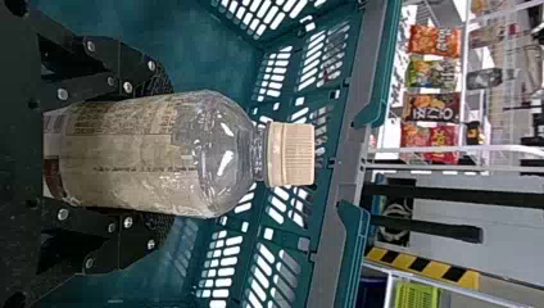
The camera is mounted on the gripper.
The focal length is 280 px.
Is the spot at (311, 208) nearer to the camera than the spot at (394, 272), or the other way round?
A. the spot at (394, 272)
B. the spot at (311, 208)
B
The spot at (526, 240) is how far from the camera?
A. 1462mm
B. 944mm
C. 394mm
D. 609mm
A
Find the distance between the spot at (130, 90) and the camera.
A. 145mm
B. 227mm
A
